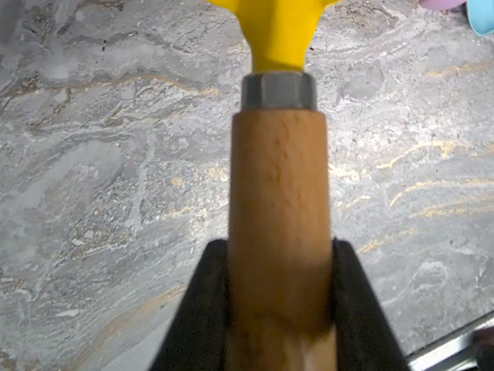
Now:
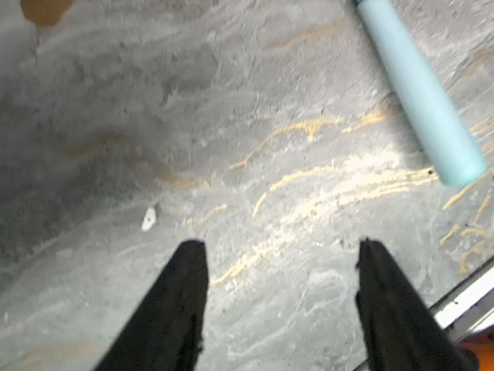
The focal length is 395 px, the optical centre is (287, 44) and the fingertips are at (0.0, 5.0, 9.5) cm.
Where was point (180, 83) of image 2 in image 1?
[352, 90]
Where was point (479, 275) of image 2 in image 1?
out of view
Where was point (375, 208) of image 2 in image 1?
[482, 221]
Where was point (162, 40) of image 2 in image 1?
[343, 50]
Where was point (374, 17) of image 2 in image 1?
out of view
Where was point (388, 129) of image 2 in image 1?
out of view
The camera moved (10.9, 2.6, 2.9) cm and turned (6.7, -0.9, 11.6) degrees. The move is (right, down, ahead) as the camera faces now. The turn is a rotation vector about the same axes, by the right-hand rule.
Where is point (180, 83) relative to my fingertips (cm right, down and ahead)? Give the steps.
In image 1: (352, 90)
Lens distortion: small
With the camera's turn undone = (352, 90) rotated by (-6.7, 0.9, -11.6) degrees = (372, 122)
Disparity in x = 372 - 180 = 192 px
Pixels from centre = 372 - 287 = 85 px
Depth = (focal length * move right - pixels from centre * move ahead) / disparity = (395 * 10.9 - 85 * 2.9) / 192 = (4305.5 - 246.5) / 192 = 4059 / 192 = 21.1 cm
Right of the camera: about -5.7 cm
Down from the camera: about 1.9 cm
Offset = (right, down, depth) - fingertips = (-5.7, 1.9, 21.1) - (0.0, 5.0, 9.5) = (-5.7, -3.1, 11.6) cm
Between the fingers? no
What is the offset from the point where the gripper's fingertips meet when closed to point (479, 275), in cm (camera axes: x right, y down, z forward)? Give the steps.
In image 1: out of view, so can't triangulate
Estimated depth: about 22.9 cm
Right of the camera: about 11.2 cm
Down from the camera: about 12.6 cm
Offset = (right, down, depth) - fingertips = (11.2, 12.6, 22.9) - (0.0, 5.0, 9.5) = (11.2, 7.6, 13.4) cm
Between the fingers? no
